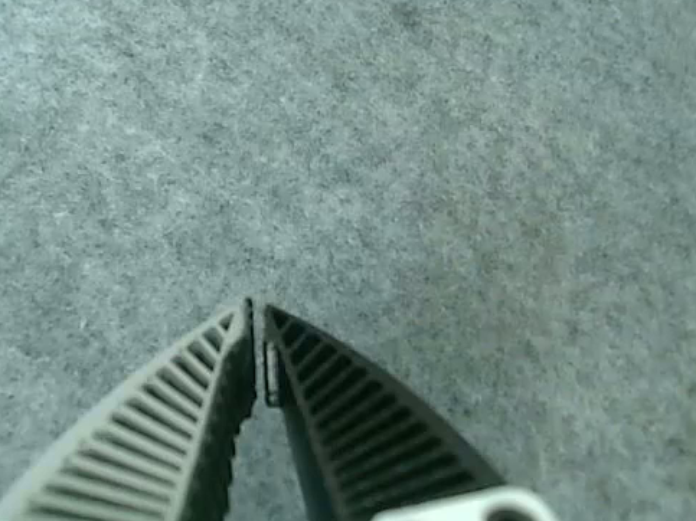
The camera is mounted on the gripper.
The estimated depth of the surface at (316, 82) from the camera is 20 cm.
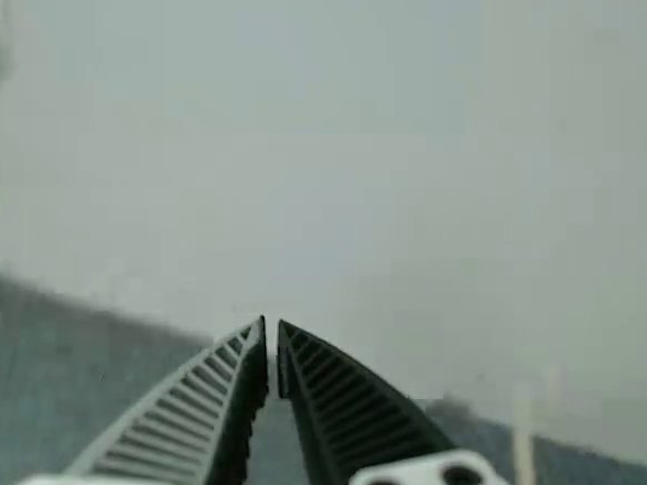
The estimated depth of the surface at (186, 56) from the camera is 40 cm.
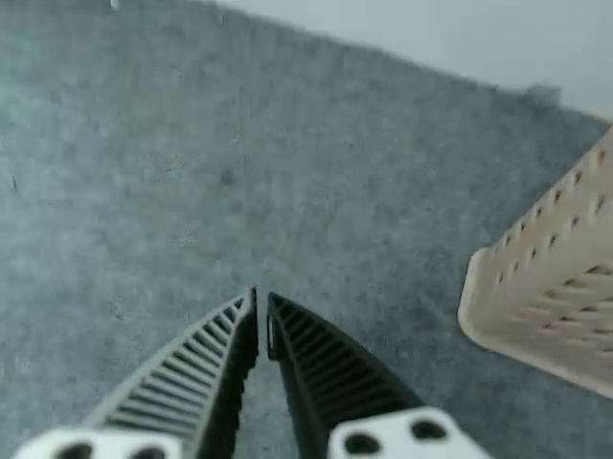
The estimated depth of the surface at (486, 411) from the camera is 26 cm.
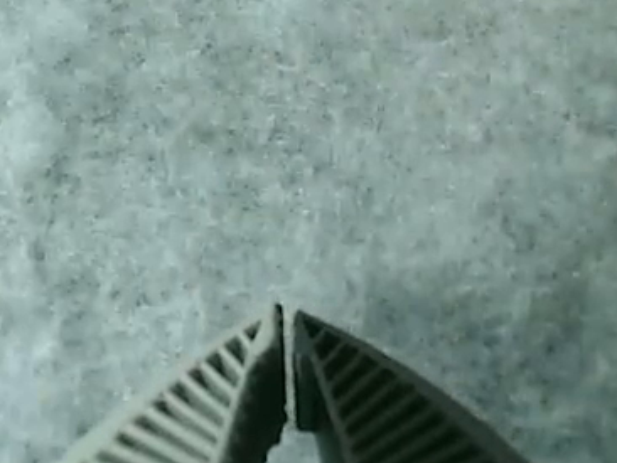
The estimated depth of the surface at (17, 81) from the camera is 17 cm.
